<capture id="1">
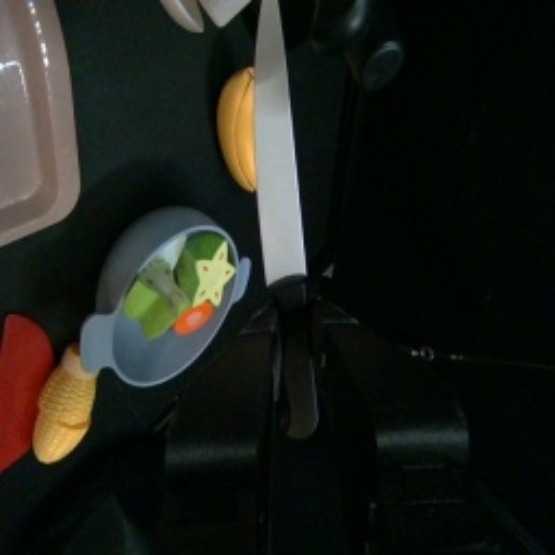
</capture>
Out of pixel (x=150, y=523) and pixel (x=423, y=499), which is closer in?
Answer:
pixel (x=423, y=499)
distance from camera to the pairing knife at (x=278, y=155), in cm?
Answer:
11.5
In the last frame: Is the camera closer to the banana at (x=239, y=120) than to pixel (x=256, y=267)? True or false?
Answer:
true
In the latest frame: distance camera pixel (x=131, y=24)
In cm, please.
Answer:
21.3
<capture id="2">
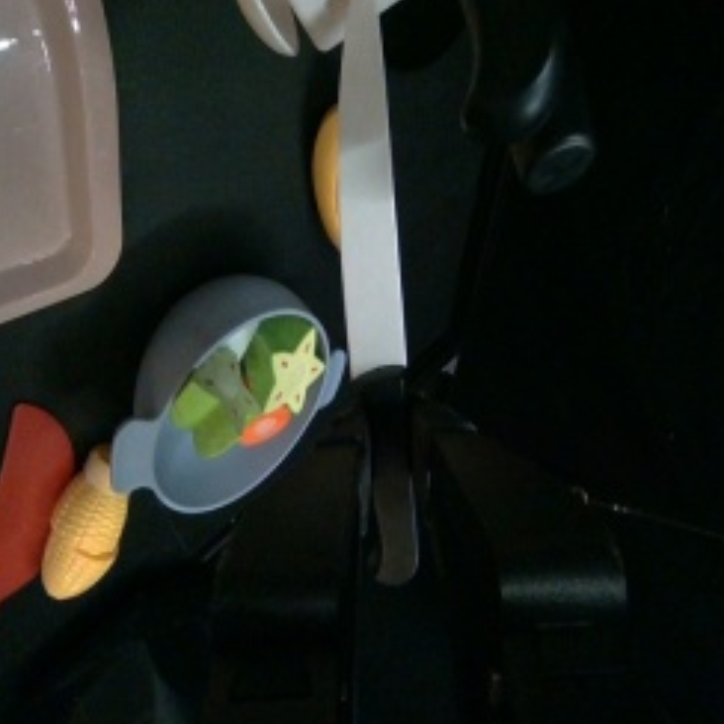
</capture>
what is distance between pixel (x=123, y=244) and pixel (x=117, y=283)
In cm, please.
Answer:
1.7
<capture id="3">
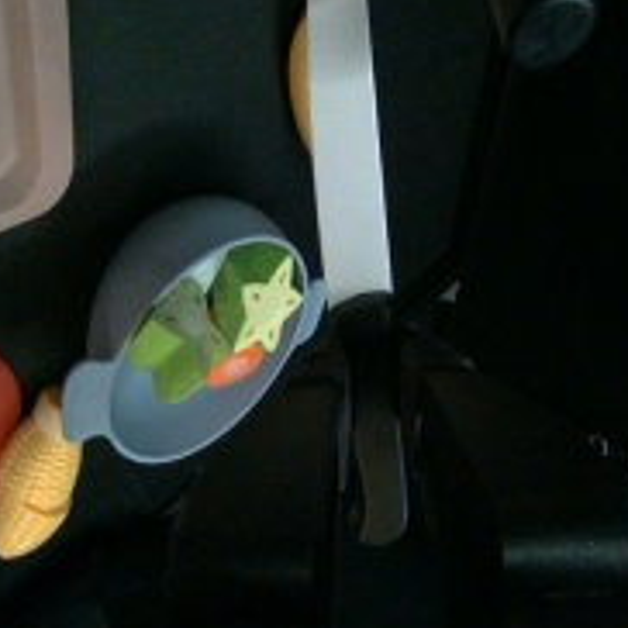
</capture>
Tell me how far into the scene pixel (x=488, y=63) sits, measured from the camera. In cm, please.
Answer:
43.2
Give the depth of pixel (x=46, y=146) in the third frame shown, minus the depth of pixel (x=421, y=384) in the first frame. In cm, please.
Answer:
14.0
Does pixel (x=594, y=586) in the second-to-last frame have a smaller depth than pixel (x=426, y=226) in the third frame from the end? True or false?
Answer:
true
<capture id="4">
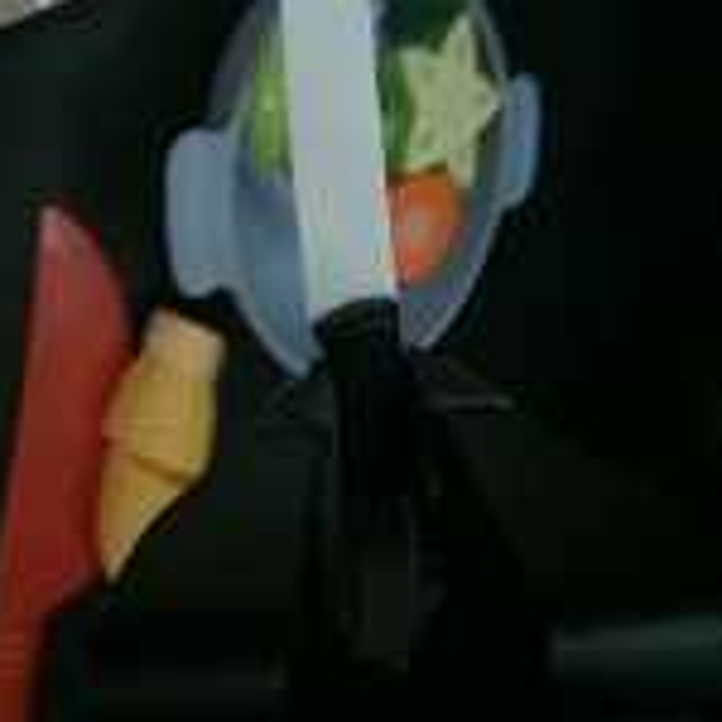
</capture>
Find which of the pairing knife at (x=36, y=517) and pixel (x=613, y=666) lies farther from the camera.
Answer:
pairing knife at (x=36, y=517)
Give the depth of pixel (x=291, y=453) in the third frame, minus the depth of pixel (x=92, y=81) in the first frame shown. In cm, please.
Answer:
-12.3
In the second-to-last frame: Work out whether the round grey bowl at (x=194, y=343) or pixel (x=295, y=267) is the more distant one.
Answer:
pixel (x=295, y=267)
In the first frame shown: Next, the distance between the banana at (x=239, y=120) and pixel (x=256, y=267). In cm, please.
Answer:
19.0
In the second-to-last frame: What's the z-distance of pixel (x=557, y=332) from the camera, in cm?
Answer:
50.2
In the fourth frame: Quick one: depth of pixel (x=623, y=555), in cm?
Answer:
8.0
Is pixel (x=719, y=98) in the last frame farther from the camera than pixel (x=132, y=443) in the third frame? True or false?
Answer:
true
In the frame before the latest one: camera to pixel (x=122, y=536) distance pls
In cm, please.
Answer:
42.0
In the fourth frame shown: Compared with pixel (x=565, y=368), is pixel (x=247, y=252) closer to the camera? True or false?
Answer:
true
